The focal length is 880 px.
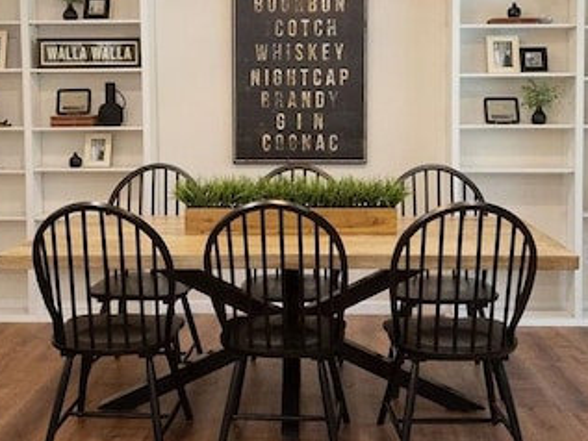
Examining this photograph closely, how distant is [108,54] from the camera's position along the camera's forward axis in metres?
5.30

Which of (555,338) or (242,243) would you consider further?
(555,338)

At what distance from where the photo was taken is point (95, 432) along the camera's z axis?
3.57 m

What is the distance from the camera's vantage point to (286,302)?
3.31 m

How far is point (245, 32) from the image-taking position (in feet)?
17.5

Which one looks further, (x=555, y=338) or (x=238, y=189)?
(x=555, y=338)

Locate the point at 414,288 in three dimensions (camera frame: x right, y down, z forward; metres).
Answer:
(0.54, 0.30, 3.94)

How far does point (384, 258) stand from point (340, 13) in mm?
2530

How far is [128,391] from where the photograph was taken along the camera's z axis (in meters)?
3.72

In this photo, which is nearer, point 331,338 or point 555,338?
point 331,338

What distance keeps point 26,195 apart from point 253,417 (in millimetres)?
2728

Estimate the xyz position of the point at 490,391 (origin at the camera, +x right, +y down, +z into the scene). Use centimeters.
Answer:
(82, 71, 366)

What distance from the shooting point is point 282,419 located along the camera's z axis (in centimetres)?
329

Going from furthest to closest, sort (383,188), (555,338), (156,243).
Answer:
(555,338) → (383,188) → (156,243)

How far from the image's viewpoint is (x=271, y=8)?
5329 millimetres

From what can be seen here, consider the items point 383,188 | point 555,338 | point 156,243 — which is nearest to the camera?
point 156,243

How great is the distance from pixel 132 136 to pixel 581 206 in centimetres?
278

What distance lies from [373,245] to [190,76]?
2497mm

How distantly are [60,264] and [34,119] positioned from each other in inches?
91.0

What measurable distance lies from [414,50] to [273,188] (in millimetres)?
2157

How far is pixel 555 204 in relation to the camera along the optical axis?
545 cm

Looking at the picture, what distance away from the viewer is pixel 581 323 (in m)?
5.27

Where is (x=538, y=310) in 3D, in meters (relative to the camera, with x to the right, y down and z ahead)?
(1.52, 0.56, 5.48)
